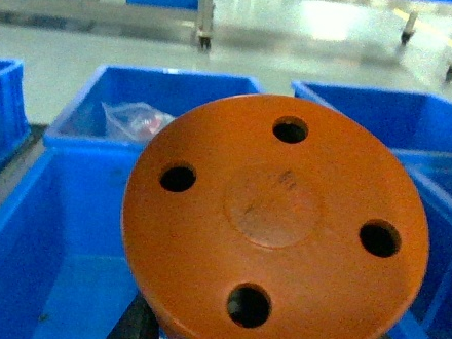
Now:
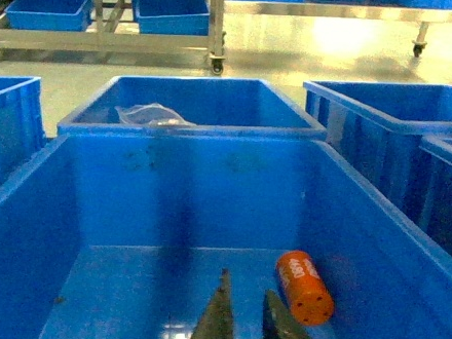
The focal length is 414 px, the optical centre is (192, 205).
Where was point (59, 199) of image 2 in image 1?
[44, 219]
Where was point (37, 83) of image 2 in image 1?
[20, 69]
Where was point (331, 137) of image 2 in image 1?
hidden
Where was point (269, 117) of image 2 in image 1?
hidden
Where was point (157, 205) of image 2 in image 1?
hidden
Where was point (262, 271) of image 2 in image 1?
hidden
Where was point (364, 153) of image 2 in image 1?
hidden
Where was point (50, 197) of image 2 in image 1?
[36, 219]
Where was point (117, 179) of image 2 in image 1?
[103, 194]
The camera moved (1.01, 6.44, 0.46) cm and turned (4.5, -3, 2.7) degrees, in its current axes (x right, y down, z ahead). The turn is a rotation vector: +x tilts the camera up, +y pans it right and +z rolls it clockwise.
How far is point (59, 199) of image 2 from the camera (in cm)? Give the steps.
In image 1: (44, 219)
Lens distortion: small
Corrected for the turn = (44, 219) rotated by (-4.5, 3, -2.7) degrees = (69, 258)
Disparity in y = 258 - 199 = 59 px
Pixels from centre = 258 - 205 = 53 px
Depth = (focal length * move down - pixels from centre * move ahead) / disparity = (414 * 6.44 - 53 * 0.46) / 59 = (2666.16 - 24.38) / 59 = 2641.78 / 59 = 44.8 cm
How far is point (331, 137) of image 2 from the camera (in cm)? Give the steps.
In image 1: hidden, so can't triangulate
Estimated depth ~ 79.2 cm
